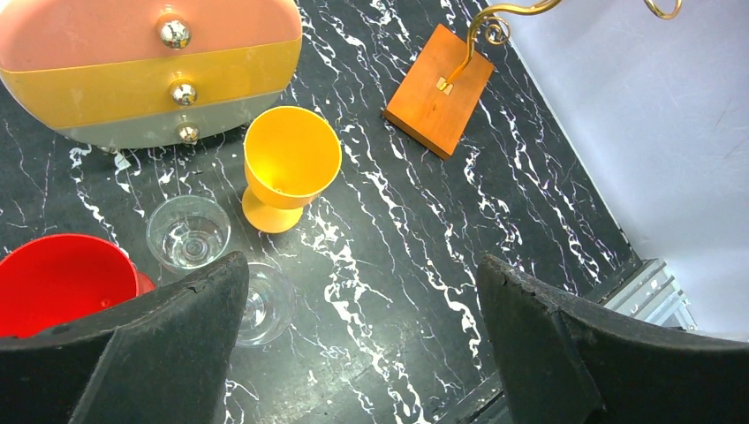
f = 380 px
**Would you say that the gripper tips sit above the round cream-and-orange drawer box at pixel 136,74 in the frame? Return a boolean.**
false

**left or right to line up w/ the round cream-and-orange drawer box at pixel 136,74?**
left

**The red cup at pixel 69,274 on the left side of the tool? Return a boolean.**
true

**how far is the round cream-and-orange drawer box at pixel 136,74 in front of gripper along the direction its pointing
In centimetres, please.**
19.6 cm

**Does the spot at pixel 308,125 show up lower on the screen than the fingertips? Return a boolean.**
false

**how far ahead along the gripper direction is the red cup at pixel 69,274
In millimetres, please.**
67 mm

